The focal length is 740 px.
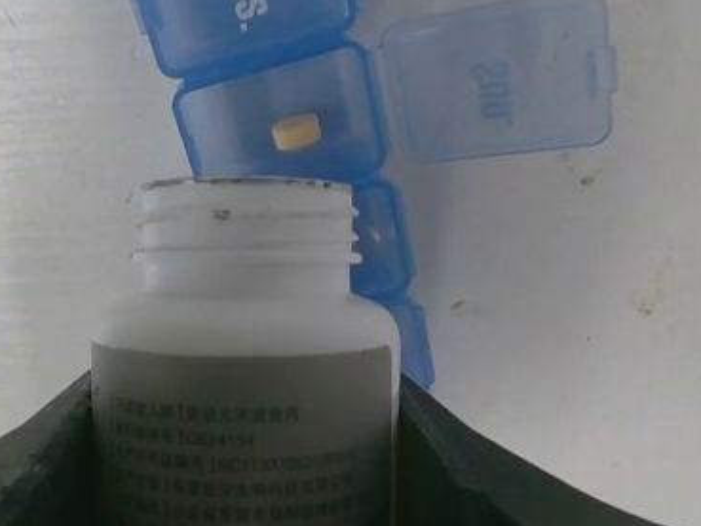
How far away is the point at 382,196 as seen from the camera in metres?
0.15

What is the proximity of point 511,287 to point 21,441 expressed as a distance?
0.431 feet

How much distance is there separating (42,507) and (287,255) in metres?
0.05

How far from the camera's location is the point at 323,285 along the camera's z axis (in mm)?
110

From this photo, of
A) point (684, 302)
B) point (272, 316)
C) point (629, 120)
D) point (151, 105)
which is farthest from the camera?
point (684, 302)

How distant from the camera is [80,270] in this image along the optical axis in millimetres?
172

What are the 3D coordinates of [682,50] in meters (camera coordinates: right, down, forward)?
(0.073, -0.047, 0.175)

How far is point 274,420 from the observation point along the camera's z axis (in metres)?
0.10

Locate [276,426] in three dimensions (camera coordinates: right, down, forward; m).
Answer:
(-0.010, 0.022, 0.099)

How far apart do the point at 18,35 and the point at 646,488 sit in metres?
0.21

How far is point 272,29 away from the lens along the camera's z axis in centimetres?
13.5

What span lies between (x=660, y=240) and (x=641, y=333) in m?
0.03

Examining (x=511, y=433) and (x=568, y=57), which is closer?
(x=568, y=57)

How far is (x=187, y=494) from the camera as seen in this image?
98 mm

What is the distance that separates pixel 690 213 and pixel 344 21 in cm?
10.6

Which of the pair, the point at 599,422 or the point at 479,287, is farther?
the point at 599,422

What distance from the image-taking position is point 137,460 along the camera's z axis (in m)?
0.10

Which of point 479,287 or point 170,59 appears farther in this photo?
point 479,287

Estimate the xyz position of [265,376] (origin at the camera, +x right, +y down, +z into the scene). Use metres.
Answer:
(-0.012, 0.015, 0.099)

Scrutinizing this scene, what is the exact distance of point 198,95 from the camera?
14.1cm

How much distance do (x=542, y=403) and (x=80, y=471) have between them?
141 millimetres

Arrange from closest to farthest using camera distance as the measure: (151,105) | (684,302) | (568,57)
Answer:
(568,57), (151,105), (684,302)

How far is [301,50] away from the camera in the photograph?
13.9cm
